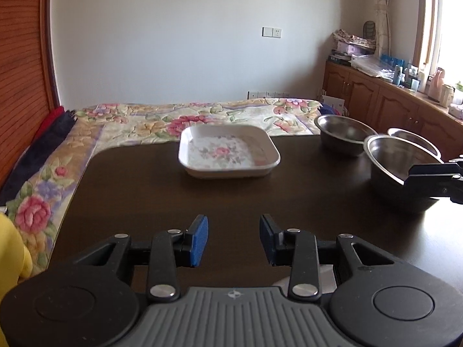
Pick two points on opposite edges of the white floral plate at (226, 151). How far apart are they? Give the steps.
Real size ≈ 14.8 cm
Edges: (178, 151), (278, 151)
Size in pixels = 278 - 178 = 100 px
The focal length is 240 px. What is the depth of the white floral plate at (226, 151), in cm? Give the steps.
Distance = focal length · real size / size in pixels = 240 · 14.8 / 100 = 35.5 cm
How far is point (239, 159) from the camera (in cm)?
36.5
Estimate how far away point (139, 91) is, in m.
1.84
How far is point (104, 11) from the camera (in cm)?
139.5
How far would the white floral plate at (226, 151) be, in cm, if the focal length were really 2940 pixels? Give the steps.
Distance = focal length · real size / size in pixels = 2940 · 14.8 / 100 = 435.1 cm
